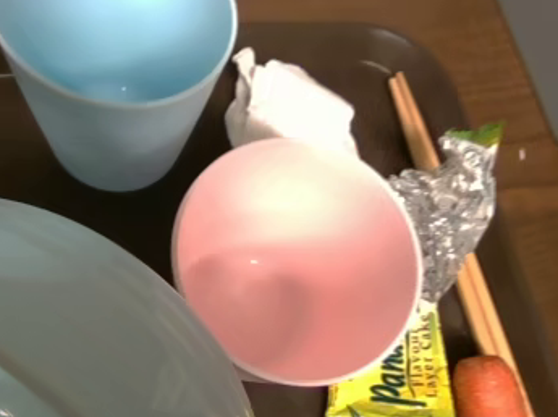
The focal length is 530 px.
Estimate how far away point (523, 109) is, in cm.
31.1
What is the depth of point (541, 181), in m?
0.30
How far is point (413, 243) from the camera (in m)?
0.16
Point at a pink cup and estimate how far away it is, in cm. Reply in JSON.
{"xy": [274, 196], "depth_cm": 18.1}
